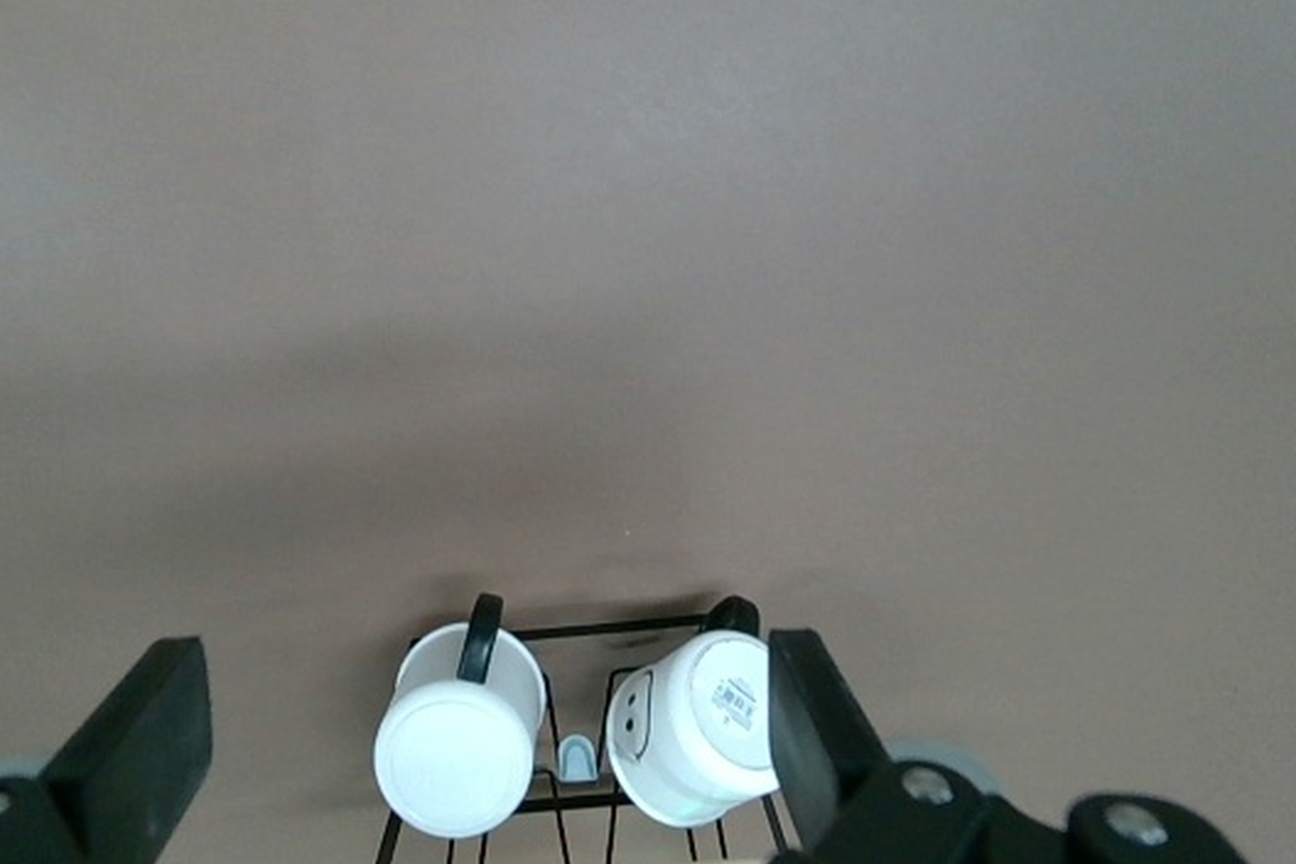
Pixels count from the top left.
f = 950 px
- Give me the range from the camera to the cup @ 457,735. Tell me briefly.
- I'd say 51.2 centimetres.
- Confirm or deny: the cup @ 457,735 is wider than 20 centimetres. Answer yes or no.
- No
